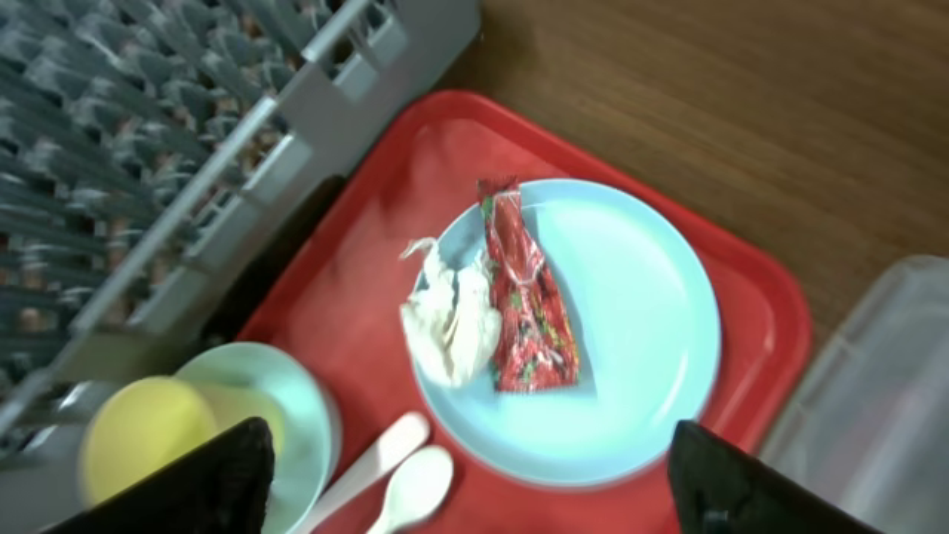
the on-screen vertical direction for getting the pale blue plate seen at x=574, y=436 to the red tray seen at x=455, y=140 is up
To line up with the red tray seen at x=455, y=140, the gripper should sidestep left.
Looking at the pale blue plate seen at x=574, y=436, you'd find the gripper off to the left in this shot.
